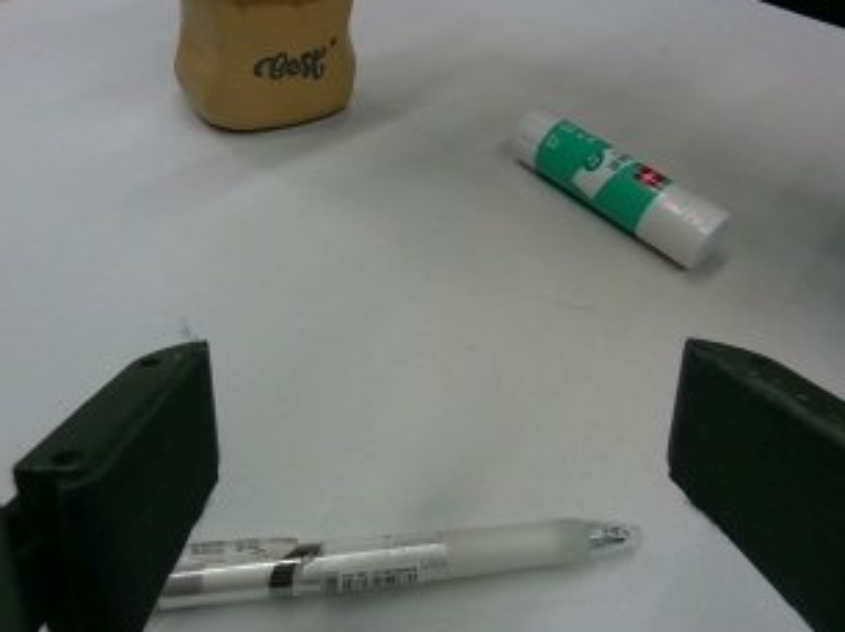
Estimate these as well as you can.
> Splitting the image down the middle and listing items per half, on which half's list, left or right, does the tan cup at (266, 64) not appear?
Right.
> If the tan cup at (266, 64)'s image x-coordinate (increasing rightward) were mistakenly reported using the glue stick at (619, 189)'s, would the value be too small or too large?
Too large.
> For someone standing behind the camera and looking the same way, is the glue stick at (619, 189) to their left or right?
Right.
